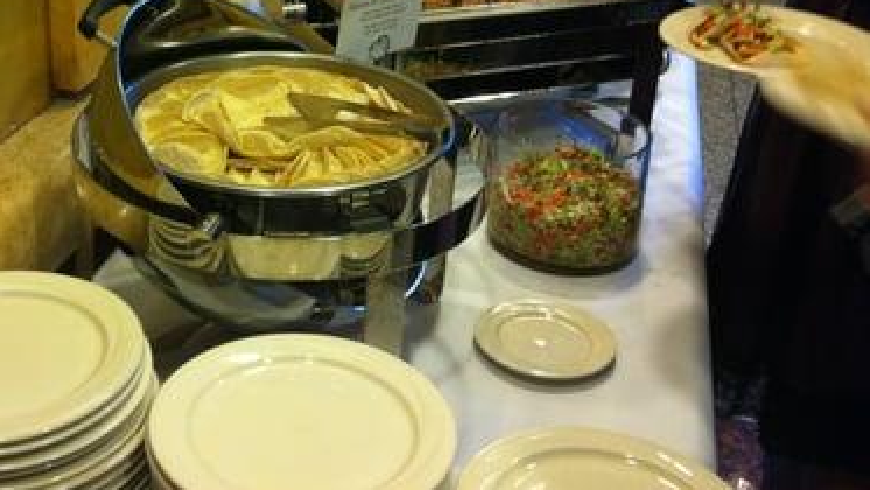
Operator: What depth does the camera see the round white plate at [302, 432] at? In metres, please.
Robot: 1.68 m
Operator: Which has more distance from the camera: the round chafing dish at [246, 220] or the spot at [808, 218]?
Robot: the spot at [808, 218]
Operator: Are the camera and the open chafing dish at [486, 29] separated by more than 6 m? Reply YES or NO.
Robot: NO
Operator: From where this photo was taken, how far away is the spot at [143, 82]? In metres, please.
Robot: 2.11 m
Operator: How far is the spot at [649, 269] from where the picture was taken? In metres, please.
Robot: 2.23 m
